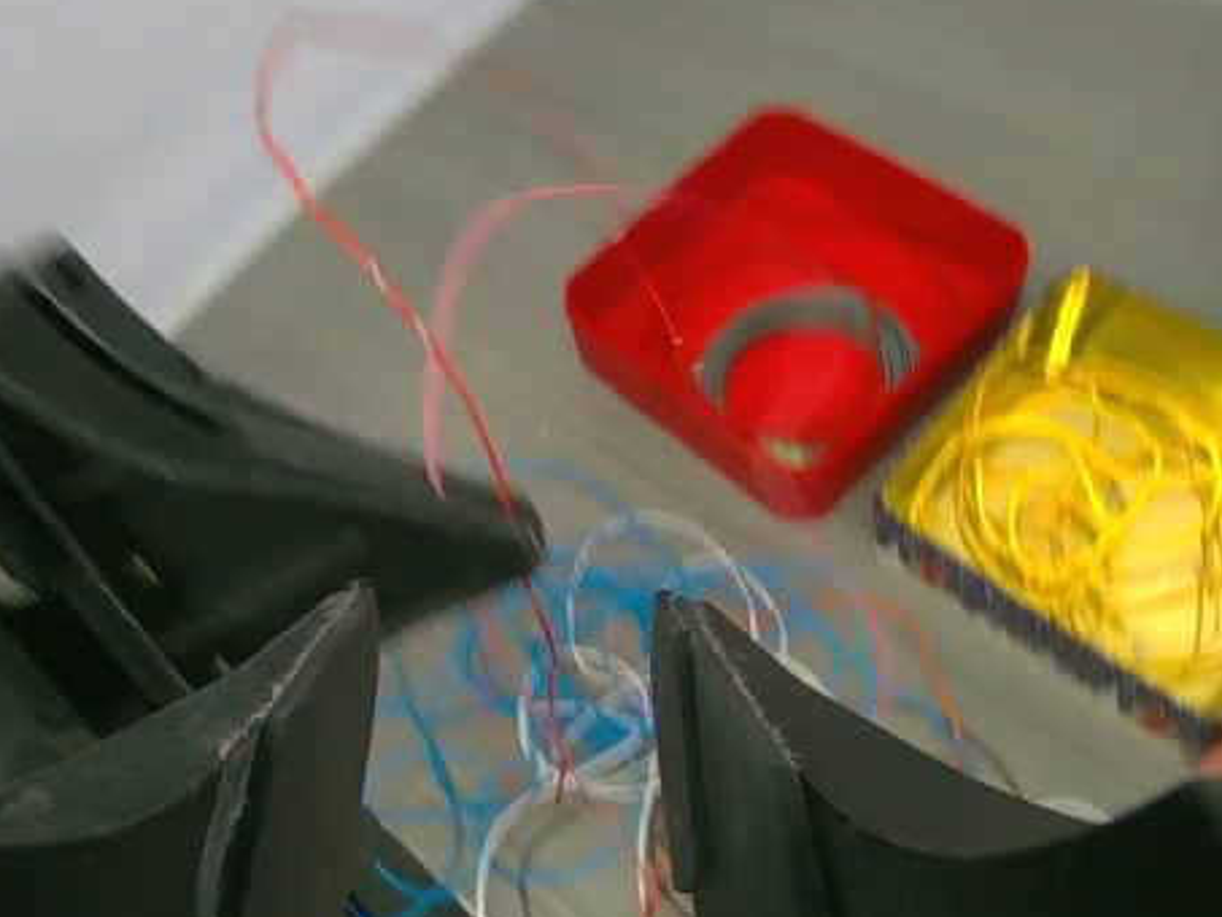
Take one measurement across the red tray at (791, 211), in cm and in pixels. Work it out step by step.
Real size: about 19.6 cm
Edge pixels: (666, 428), (915, 173)
Size in pixels = sqrt((915 - 666)^2 + (428 - 173)^2) = 356 px
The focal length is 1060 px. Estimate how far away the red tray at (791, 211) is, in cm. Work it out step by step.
Depth = focal length * real size / size in pixels = 1060 * 19.6 / 356 = 58.4 cm
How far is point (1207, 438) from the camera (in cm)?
51.0
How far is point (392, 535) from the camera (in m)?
0.221
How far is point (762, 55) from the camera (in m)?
0.711
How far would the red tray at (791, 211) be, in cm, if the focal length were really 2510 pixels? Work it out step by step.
Depth = focal length * real size / size in pixels = 2510 * 19.6 / 356 = 138.2 cm
